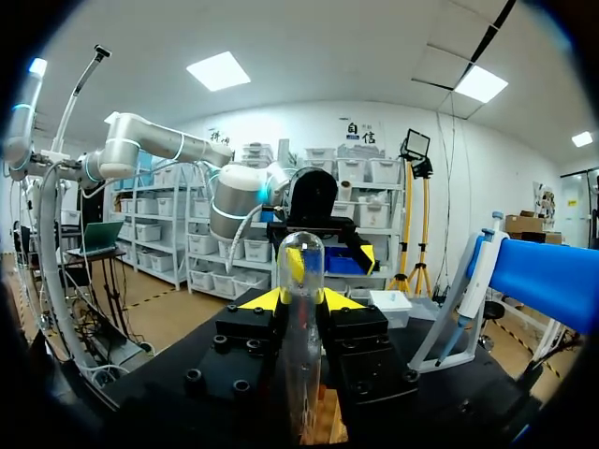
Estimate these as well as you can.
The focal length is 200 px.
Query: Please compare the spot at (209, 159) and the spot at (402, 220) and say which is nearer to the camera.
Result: spot at (209, 159)
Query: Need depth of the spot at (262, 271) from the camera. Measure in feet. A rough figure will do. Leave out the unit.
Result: 7
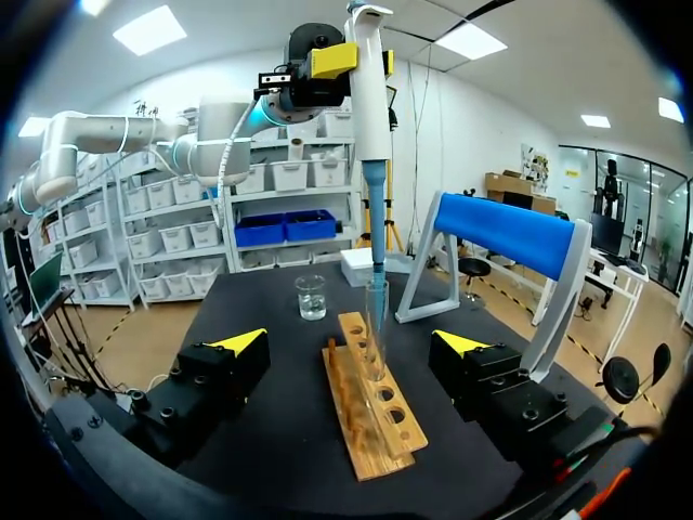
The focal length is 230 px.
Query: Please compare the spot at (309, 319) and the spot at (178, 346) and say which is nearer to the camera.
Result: spot at (309, 319)
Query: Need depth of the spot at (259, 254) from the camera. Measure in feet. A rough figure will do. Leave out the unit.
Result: 7
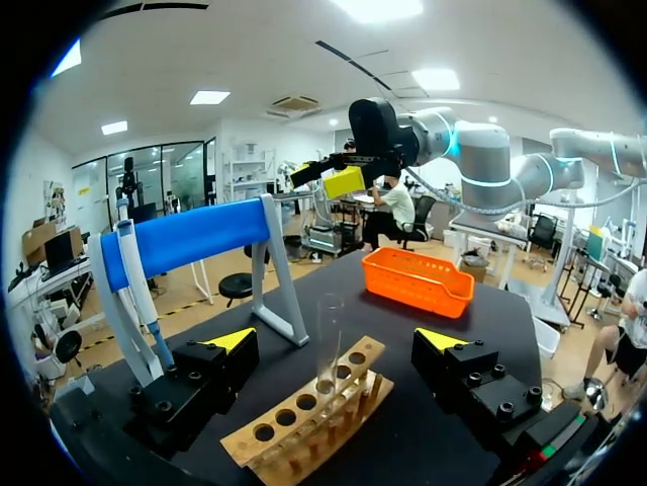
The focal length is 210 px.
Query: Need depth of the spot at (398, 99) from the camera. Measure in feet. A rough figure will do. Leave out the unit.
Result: 10
